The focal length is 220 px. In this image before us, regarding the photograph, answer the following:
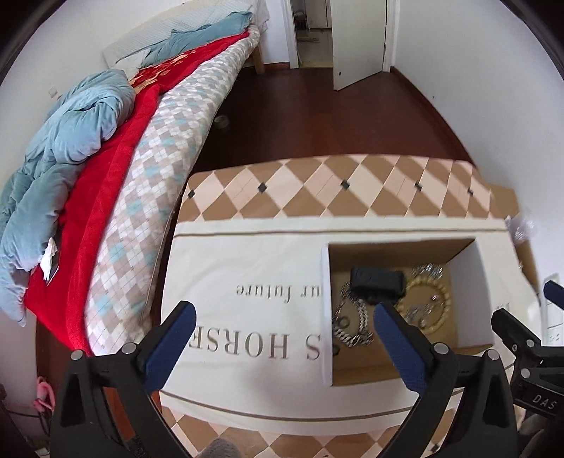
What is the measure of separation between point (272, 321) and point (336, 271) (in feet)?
0.300

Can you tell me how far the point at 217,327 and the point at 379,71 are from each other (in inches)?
86.73

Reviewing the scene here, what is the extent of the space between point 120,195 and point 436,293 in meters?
0.537

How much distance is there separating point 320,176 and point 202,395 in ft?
1.101

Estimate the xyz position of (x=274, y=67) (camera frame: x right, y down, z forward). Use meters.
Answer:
(-0.083, -1.559, 1.503)

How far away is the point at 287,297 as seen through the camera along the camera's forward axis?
0.239 metres

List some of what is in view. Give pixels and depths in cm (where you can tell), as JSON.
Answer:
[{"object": "box", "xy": [398, 252], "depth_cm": 19.8}, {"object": "bed", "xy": [140, 175], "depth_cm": 35.1}, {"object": "half-open door", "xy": [359, 38]}, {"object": "chain", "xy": [356, 317]}]

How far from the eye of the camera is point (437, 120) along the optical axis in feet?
3.219

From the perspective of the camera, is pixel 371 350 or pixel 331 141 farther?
pixel 331 141

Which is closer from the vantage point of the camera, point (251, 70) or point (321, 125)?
point (321, 125)

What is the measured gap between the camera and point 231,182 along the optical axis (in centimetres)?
32.5

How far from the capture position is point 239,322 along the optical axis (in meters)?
0.231

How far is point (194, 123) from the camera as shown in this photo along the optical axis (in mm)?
462

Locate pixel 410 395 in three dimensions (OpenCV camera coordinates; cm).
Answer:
(14.4, 17.7, 16.6)

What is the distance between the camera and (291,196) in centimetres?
29.9

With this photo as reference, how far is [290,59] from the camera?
142.7cm

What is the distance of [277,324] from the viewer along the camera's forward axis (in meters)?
0.227

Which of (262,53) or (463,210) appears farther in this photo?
(262,53)
